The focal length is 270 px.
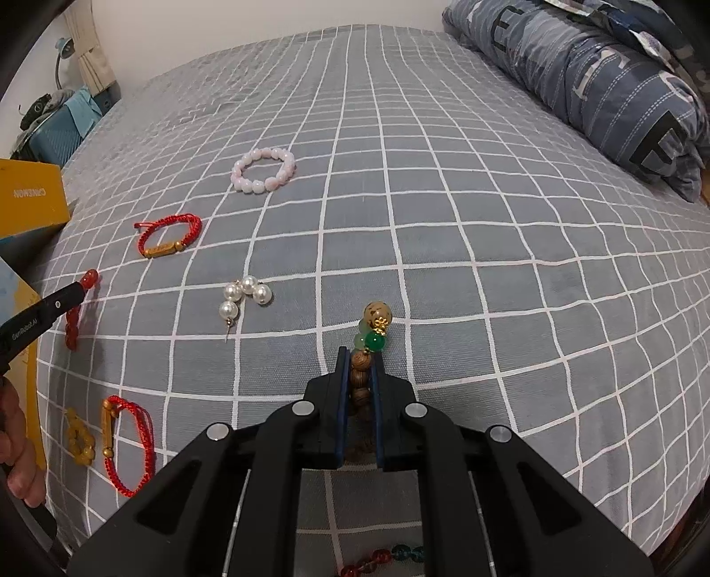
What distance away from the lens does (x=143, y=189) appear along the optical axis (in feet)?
0.832

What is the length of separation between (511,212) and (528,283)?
6.9 centimetres

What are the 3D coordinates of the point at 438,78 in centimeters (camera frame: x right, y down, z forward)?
(16.0, -44.6, 43.6)

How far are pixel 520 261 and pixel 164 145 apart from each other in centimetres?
53.7

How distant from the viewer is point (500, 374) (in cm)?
13.3

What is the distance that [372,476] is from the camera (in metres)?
0.110

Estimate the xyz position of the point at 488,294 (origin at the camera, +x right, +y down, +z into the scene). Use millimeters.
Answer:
(78, 3, 158)

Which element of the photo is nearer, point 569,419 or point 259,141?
point 569,419

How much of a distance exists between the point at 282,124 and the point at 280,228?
0.720 ft

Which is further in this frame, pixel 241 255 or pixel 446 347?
pixel 241 255

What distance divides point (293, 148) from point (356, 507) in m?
0.313

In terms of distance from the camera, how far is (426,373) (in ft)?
0.447

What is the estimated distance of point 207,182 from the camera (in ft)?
0.779

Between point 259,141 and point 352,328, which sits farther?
point 259,141

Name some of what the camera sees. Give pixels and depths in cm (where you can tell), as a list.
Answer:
- folded blue quilt (599, 76)
- multicoloured bead string (386, 557)
- gold bar (159, 251): 17.8 cm
- pink bead bracelet (257, 185)
- yellow bead bracelet (82, 440)
- wooden bead bracelet (360, 377)

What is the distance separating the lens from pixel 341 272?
16.8 cm

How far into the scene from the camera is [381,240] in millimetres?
181

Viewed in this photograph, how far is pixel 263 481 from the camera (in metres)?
0.045
